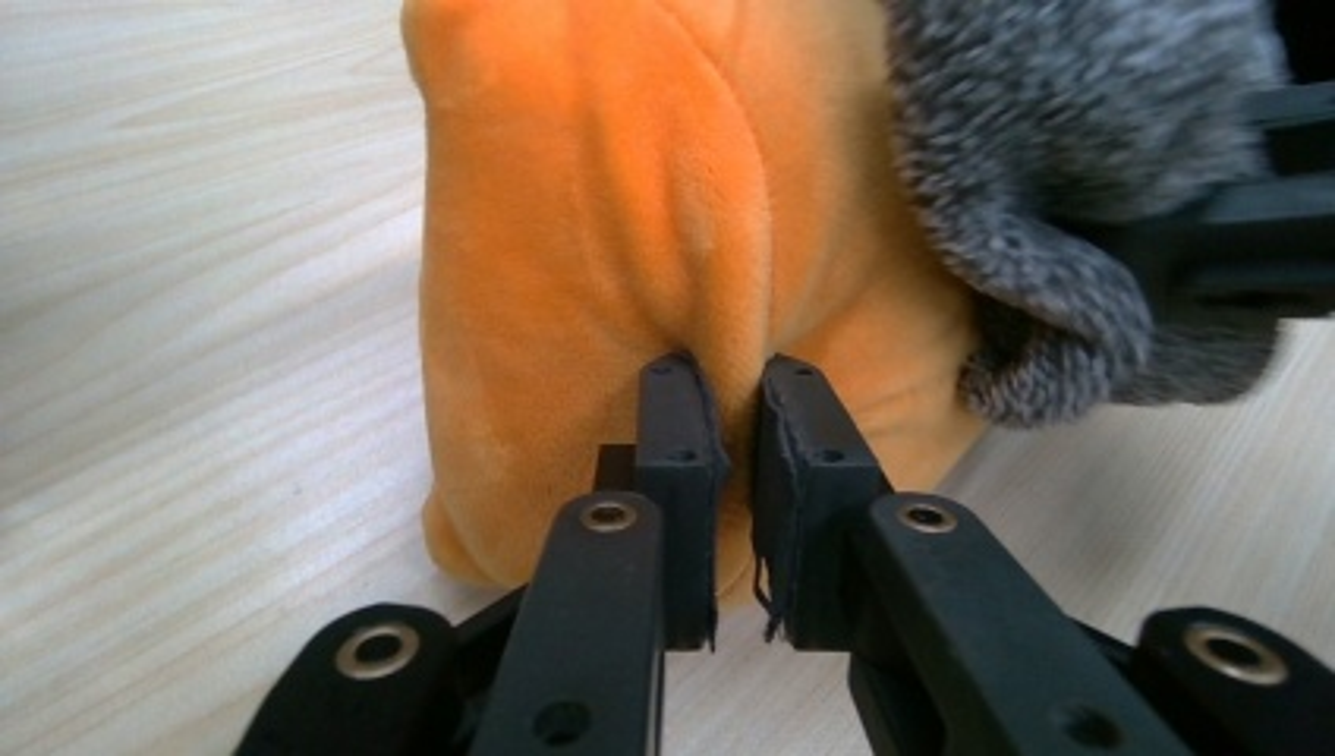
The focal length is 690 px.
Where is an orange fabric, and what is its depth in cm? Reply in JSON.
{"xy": [669, 212], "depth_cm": 9.1}
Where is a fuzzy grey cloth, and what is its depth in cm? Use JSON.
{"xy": [1068, 99], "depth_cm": 9.3}
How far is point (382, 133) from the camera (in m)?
0.227
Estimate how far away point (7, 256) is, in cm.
17.2
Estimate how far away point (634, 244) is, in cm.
9.2
